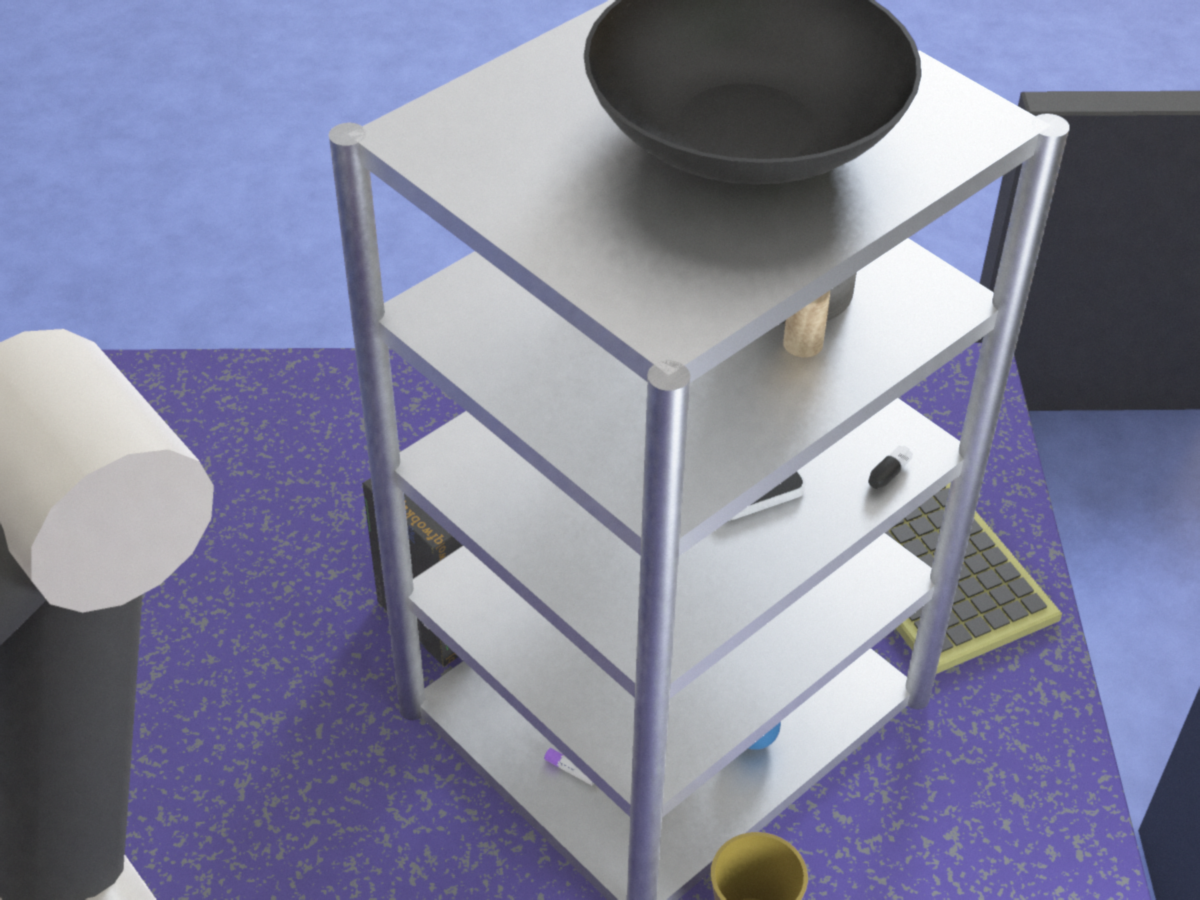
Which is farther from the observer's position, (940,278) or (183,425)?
(183,425)

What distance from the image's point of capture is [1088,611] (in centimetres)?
273.3

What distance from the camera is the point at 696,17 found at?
3.587 feet

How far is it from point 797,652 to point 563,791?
22.3 centimetres

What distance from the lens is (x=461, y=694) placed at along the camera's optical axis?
57.86 inches

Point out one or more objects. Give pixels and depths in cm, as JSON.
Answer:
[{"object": "bowl", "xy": [753, 82], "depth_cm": 108.7}, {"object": "cylinder", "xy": [807, 328], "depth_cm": 111.5}]

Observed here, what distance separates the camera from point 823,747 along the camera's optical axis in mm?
1438

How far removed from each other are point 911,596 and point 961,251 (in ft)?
6.66

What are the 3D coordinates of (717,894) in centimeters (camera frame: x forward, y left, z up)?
(128.2, -8.3, -31.3)

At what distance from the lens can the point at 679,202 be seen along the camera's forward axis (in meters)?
1.02

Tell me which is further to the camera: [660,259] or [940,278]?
[940,278]

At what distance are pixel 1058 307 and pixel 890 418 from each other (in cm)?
164.4

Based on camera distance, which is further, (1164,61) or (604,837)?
(1164,61)

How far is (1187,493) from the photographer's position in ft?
9.51

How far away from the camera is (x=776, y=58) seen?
1094 millimetres

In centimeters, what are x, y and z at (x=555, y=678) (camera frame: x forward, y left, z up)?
(130.9, 3.2, -16.5)

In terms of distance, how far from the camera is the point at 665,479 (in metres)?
0.96

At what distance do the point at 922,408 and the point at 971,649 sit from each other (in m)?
0.29
